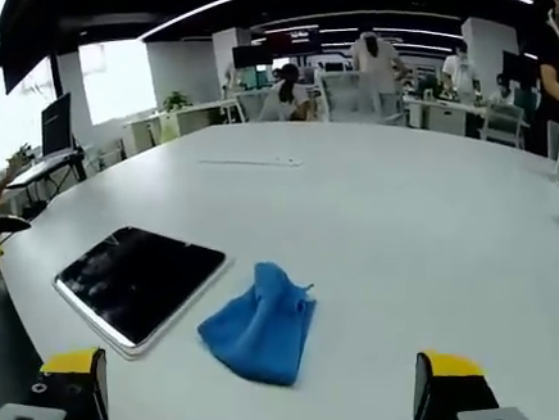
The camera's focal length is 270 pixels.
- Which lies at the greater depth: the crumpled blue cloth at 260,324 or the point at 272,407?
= crumpled blue cloth at 260,324
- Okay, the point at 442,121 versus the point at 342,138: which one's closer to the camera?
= point at 342,138
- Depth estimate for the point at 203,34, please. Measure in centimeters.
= 528
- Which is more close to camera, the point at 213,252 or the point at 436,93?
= point at 213,252
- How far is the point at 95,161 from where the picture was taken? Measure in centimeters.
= 399
